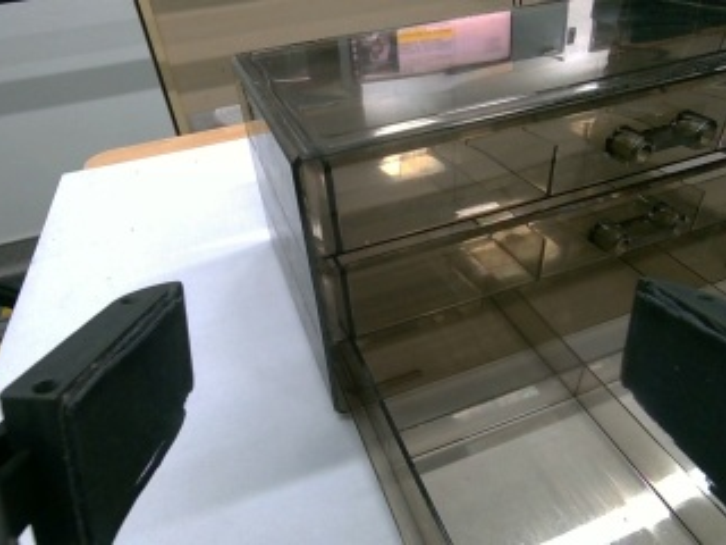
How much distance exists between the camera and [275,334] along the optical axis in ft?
0.73

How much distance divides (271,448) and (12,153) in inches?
53.59

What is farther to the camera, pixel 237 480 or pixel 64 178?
pixel 64 178

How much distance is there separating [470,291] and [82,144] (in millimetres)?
1346

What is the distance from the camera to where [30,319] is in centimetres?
24.2

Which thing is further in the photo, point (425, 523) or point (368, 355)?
point (368, 355)

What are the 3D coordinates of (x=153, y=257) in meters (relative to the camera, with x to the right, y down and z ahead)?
(-0.120, -0.008, 0.278)

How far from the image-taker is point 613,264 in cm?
19.4

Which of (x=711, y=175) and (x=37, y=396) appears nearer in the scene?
(x=37, y=396)

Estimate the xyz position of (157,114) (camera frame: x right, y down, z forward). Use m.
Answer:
(-0.533, -0.409, 1.261)

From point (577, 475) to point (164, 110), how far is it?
1337 millimetres

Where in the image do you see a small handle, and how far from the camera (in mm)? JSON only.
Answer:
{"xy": [659, 135], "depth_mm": 158}

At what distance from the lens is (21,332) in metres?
0.23

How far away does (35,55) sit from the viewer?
1099mm

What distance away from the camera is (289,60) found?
0.21m

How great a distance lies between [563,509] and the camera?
0.15 metres

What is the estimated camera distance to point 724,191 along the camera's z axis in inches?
7.57

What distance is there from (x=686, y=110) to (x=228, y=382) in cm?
19.3
